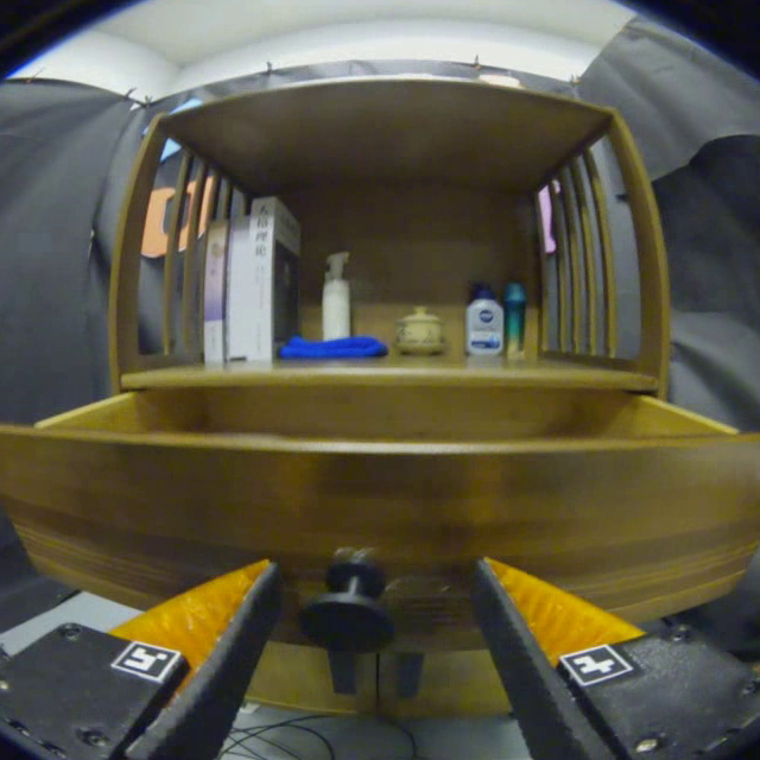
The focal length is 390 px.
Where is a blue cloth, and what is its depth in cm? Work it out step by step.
Pixel: (356, 346)
Edges: (283, 347), (386, 347)
Size in pixels = 386 - 283 = 103 px
True size ≈ 14.2 cm
Distance from the camera = focal length * true size / size in pixels = 390 * 14.2 / 103 = 53.8 cm
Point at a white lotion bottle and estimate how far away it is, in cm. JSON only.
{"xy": [335, 286], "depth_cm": 58.6}
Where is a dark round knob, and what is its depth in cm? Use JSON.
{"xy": [346, 622], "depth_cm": 13.5}
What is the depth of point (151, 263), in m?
0.940
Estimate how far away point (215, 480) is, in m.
0.149
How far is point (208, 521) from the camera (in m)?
0.156
